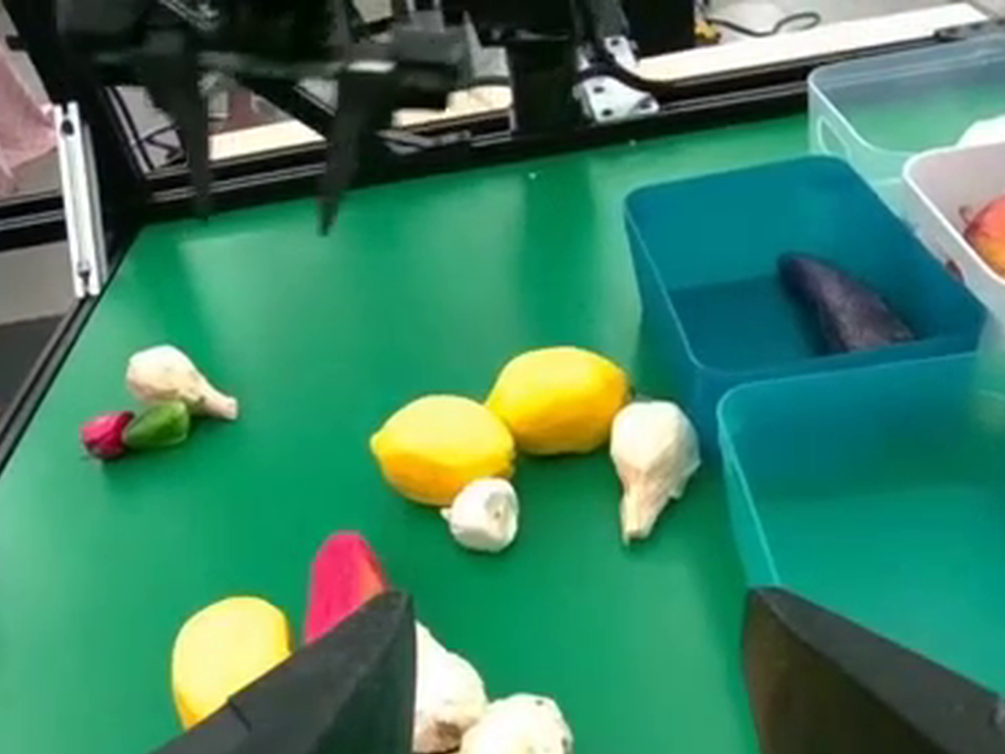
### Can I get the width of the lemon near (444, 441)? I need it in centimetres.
6.0

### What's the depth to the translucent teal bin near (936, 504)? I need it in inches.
14.9

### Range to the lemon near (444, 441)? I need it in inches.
16.0

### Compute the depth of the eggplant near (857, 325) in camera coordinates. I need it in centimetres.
43.3

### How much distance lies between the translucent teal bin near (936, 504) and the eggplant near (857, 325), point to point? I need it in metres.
0.104

